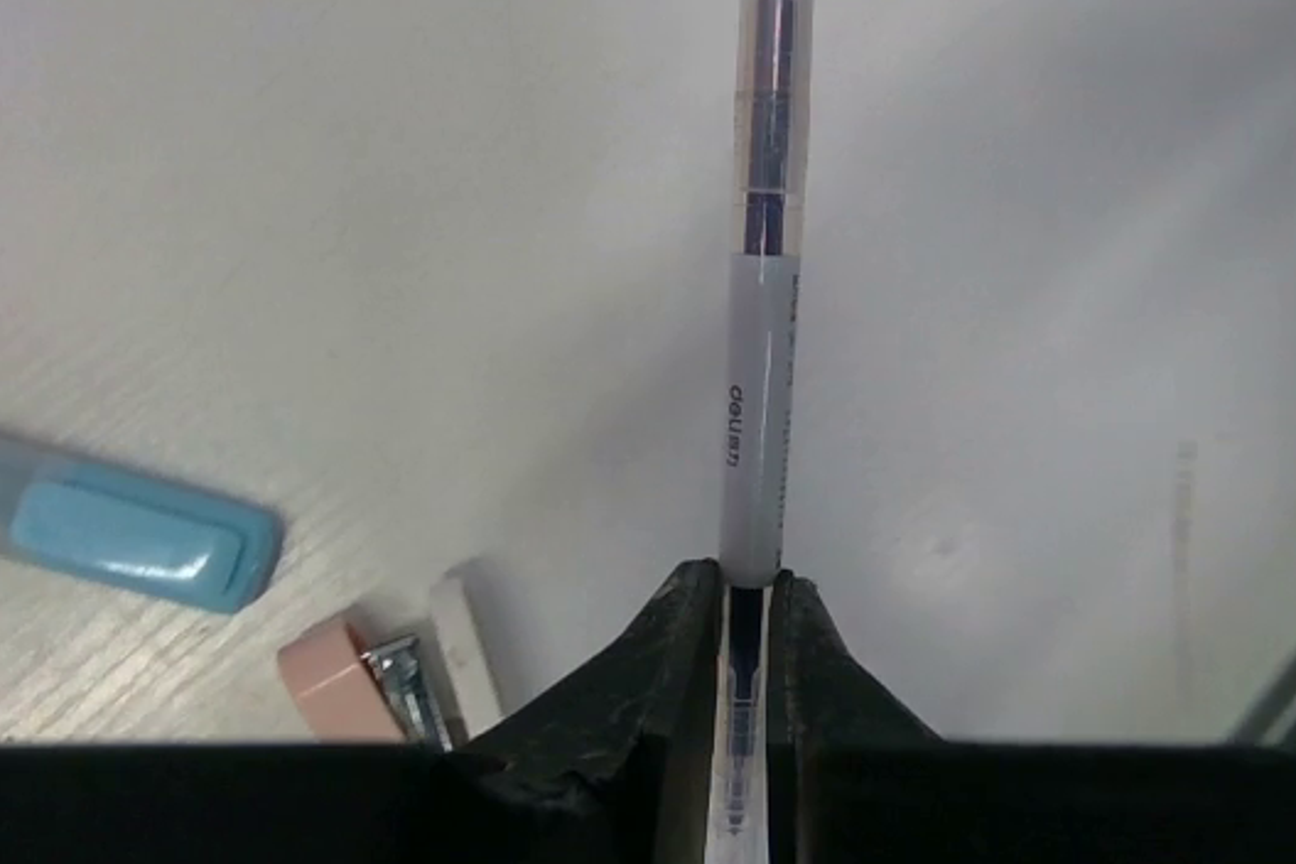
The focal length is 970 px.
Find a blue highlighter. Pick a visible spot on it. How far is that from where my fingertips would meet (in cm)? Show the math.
Where the fingertips would meet: at (743, 595), depth ≈ 14.9 cm
Blue highlighter: at (77, 516), depth ≈ 19.2 cm
Forward = object depth − fingertip depth = 19.2 − 14.9 = 4.3 cm
Right of the fingertips ≈ -13.6 cm
Down from the fingertips ≈ -1.1 cm
Distance = √(forward² + right² + down²) = √(4.3² + (-13.6)² + (-1.1)²) = 14.3 cm
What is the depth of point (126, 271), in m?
0.208
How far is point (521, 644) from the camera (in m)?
0.236
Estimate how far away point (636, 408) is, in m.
0.246
